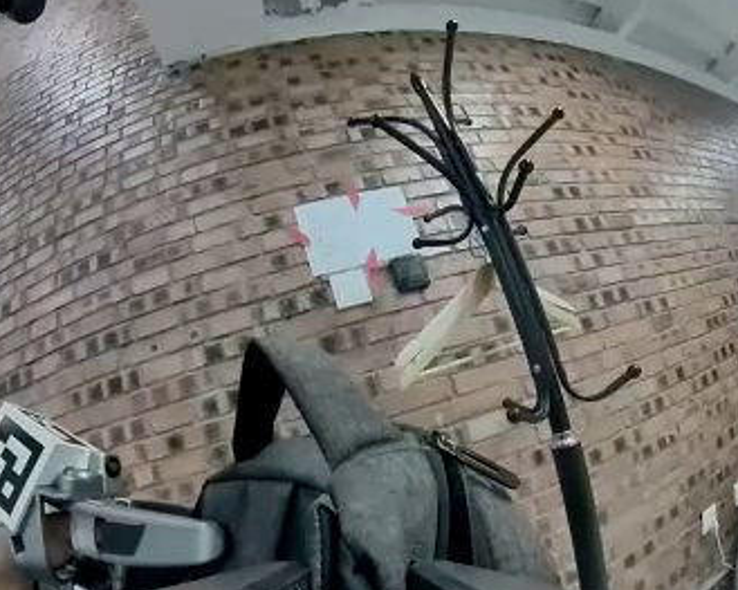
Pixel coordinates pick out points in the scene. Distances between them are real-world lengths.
[request] Between the spot at (463, 200) and the spot at (398, 220), how far is it? No need to be exact. Don't use digits.
[reply] Thirty-five centimetres.
[request] What is the distance between the camera and the spot at (463, 200)? No need to be exact. Don't use digits.
[reply] Sixty centimetres.
[request] what's the real distance the spot at (339, 140) to the spot at (72, 324)
No need to be exact. Don't use digits.
[reply] Ninety-two centimetres.
[request] The spot at (514, 211) is how far from the spot at (620, 326)? No need to be exact. Don't use digits.
[reply] Forty-seven centimetres.
[request] Which is nearer to the camera, would you say: the spot at (72, 324) or the spot at (620, 326)?
[reply] The spot at (72, 324).
[request] the spot at (339, 140) vs the spot at (458, 436), which is further away
[reply] The spot at (339, 140).
[request] How far is the spot at (398, 220) from me, looking through this camera? No need to be exact. Don't use digits.
[reply] Ninety-four centimetres.
[request] Distance of the spot at (514, 211) from the lens? No need to be exact. Don't use digits.
[reply] One hundred centimetres.
